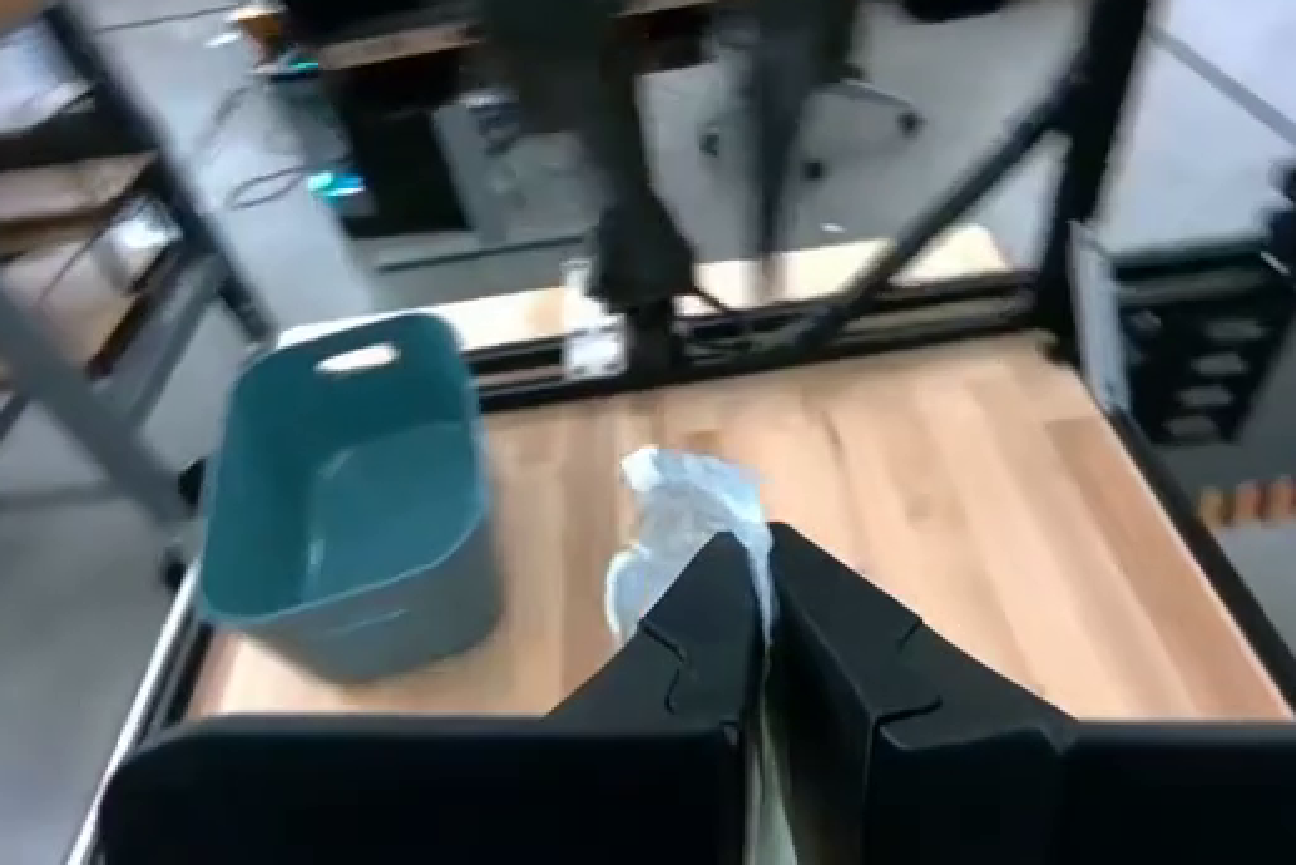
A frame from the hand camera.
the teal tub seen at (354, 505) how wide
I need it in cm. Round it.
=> It's about 22 cm across.
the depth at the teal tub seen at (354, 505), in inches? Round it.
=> The camera is 28 in from the teal tub seen at (354, 505).
